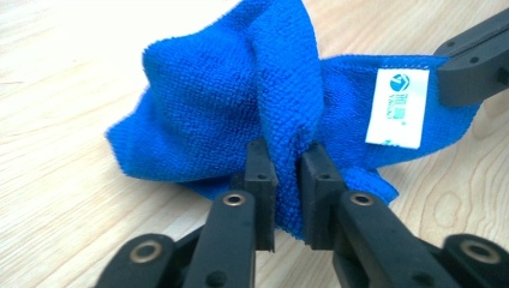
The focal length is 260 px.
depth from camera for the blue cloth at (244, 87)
The blue cloth at (244, 87) sits about 9.5 centimetres away.

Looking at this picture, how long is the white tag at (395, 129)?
around 3.3 centimetres

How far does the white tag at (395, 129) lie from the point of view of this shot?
I'd say 11.2 centimetres.

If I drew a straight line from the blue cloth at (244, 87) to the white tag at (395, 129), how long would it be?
6.8 centimetres

